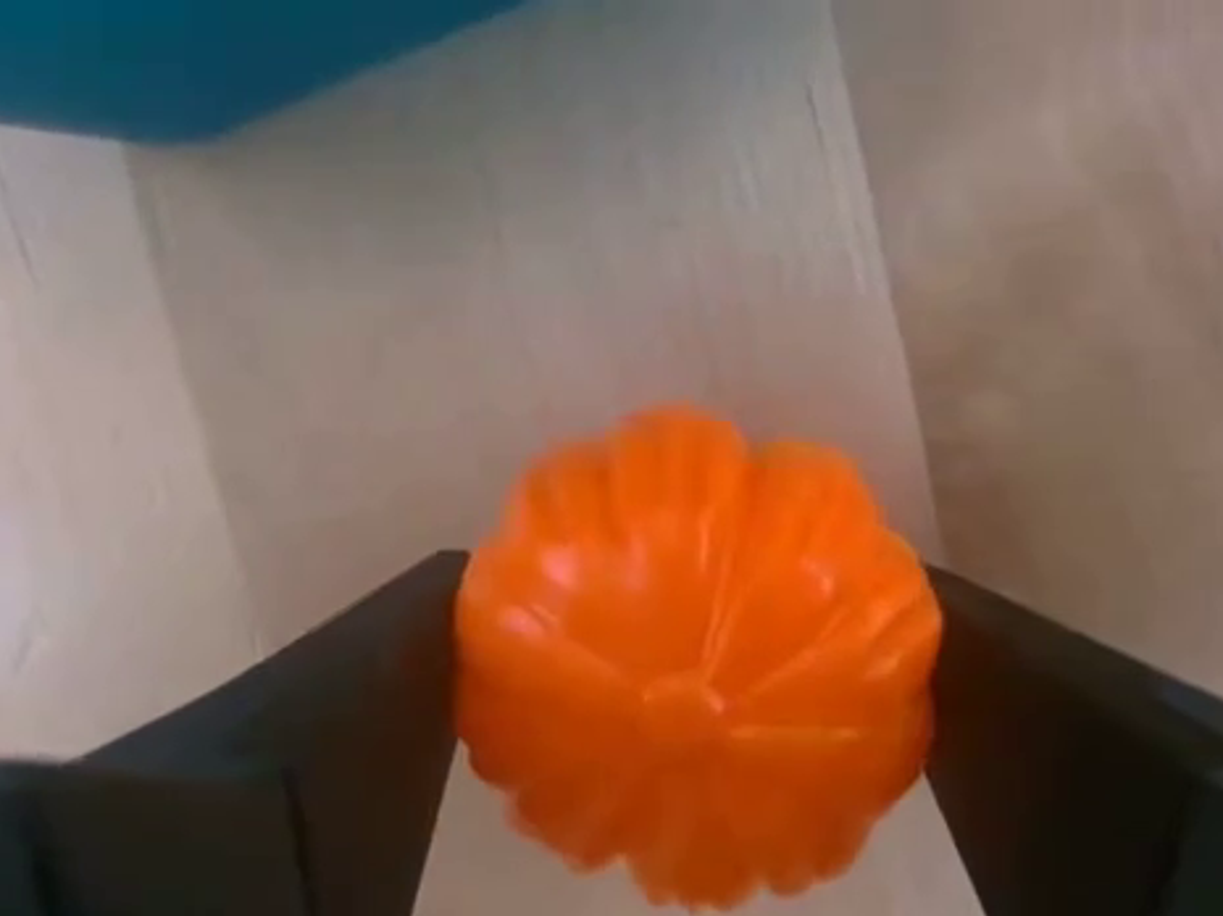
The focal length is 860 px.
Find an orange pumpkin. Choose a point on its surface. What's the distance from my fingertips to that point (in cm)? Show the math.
Where the fingertips would meet: pixel (683, 619), depth ≈ 10.9 cm
Orange pumpkin: pixel (695, 690), depth ≈ 8.0 cm
Forward = object depth − fingertip depth = 8.0 − 10.9 = -2.9 cm
Right of the fingertips ≈ -0.2 cm
Down from the fingertips ≈ 0.2 cm
Distance = √(forward² + right² + down²) = √((-2.9)² + (-0.2)² + 0.2²) = 2.9 cm
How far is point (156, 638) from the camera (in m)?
0.12
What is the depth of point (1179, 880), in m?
0.06
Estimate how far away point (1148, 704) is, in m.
0.07
